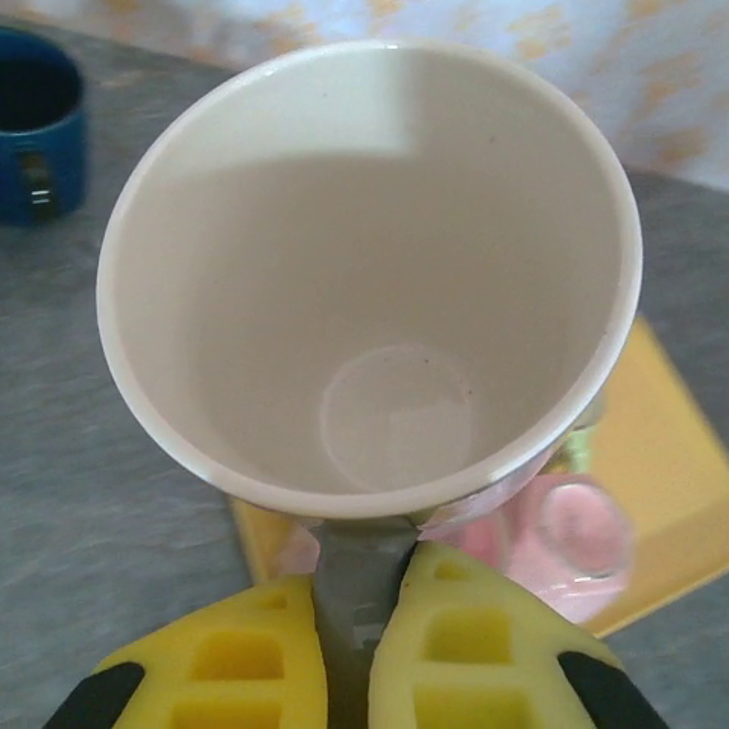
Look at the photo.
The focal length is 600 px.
Answer farther or closer: relative to the camera, which way must the cream glazed ceramic mug at [368, 287] move to reach the yellow tray at [661, 459]?
Farther
Given a maximum jaw aperture of 2 inches, is the cream glazed ceramic mug at [368, 287] narrow enough to be grasped between the jaws? Reply YES or NO.
NO
To place the cream glazed ceramic mug at [368, 287] at the yellow tray at [661, 459], would a person move it down or up in the picture?
Down
In terms of the image's left and right, which way does the yellow tray at [661, 459] go to reach the cream glazed ceramic mug at [368, 287]?
Left
